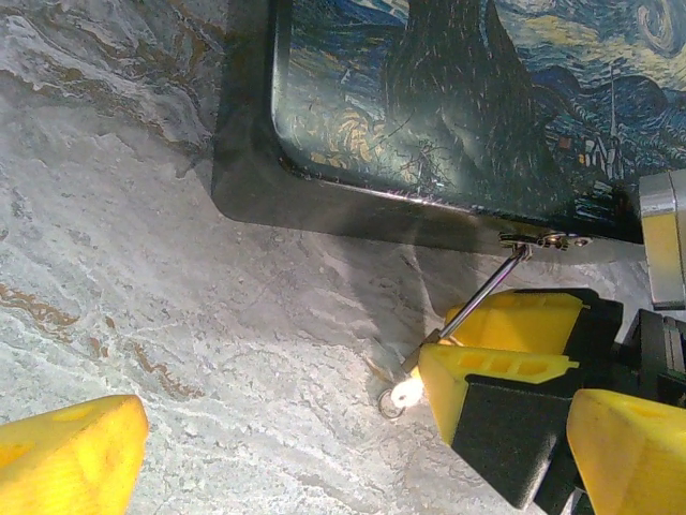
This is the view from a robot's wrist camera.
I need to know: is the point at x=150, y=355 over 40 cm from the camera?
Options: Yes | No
No

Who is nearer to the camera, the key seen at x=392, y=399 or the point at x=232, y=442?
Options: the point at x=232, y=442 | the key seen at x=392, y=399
the point at x=232, y=442

